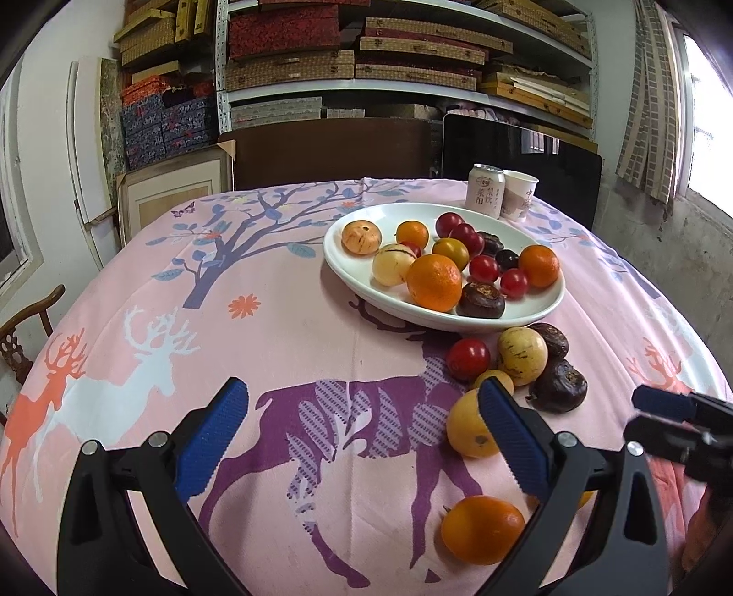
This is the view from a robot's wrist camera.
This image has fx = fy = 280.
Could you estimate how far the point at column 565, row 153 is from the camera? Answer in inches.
around 37.8 inches
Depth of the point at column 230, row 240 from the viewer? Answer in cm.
around 35.8 centimeters
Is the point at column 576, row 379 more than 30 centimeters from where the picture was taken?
no
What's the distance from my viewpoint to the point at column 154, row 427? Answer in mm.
around 140 millimeters
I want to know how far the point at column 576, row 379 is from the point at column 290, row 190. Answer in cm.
around 55.1 centimeters
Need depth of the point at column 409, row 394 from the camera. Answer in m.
around 0.177 meters
